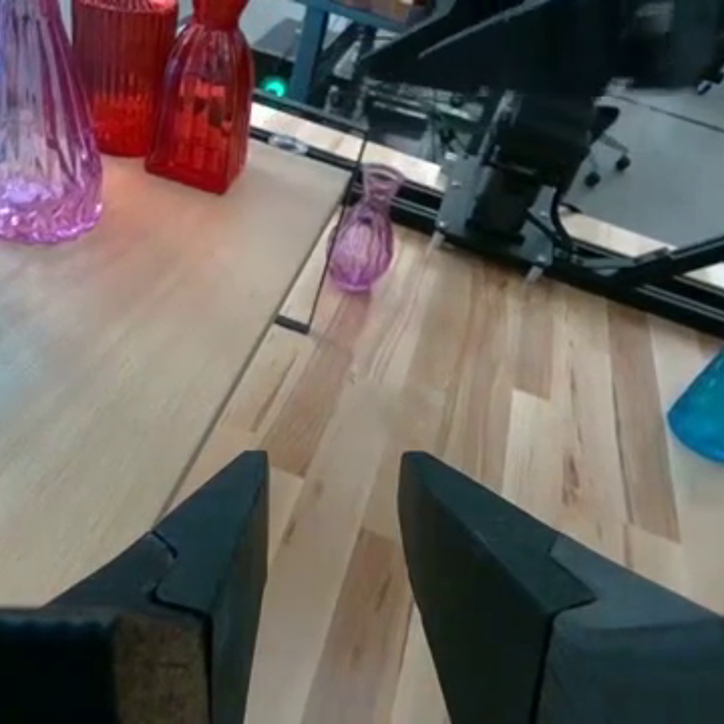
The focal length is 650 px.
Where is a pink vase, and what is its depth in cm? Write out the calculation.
Location: (363, 250)
Edges: (349, 291), (390, 167)
Span in pixels = sqrt((390 - 349)**2 + (291 - 167)**2) = 131 px
Physical span ~ 11.4 cm
Distance from the camera = focal length * physical span / span in pixels = 650 * 11.4 / 131 = 56.6 cm
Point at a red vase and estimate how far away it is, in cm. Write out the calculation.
Location: (206, 103)
Edges: (164, 83), (249, 100)
Span in pixels = sqrt((249 - 164)**2 + (100 - 83)**2) = 87 px
Physical span ~ 4.8 cm
Distance from the camera = focal length * physical span / span in pixels = 650 * 4.8 / 87 = 35.9 cm
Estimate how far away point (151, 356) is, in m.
0.284
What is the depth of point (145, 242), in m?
0.343
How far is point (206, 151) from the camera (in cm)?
38.0
